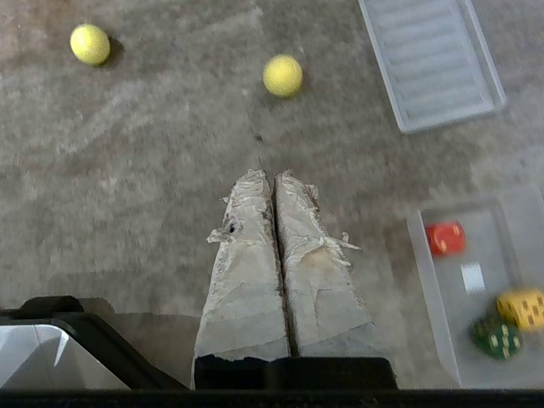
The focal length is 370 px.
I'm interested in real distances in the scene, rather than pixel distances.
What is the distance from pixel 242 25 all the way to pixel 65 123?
374 mm

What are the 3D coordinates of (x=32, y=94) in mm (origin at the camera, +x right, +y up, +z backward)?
(-454, 208, -649)

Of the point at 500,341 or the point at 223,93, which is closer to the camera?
the point at 500,341

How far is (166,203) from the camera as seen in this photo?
0.627 metres

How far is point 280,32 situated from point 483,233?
0.493 m

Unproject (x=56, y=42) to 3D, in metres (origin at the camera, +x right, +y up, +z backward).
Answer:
(-0.413, 0.311, -0.663)

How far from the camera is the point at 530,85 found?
0.667 meters

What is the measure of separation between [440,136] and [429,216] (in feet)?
0.461

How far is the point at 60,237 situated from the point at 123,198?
0.132m

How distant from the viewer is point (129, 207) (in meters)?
0.625

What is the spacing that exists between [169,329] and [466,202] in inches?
21.28

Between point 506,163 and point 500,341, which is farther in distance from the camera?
point 506,163

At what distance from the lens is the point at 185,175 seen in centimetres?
63.4

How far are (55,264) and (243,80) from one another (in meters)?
0.469

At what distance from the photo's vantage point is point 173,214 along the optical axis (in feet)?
2.050

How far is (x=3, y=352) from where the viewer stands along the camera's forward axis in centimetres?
35.5

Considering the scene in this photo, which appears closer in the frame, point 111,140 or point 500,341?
point 500,341

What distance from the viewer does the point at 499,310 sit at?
0.603m

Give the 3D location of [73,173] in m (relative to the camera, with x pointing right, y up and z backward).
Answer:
(-0.360, 0.056, -0.631)

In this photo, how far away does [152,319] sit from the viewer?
1.976 feet

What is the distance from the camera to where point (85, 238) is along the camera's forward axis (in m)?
0.617
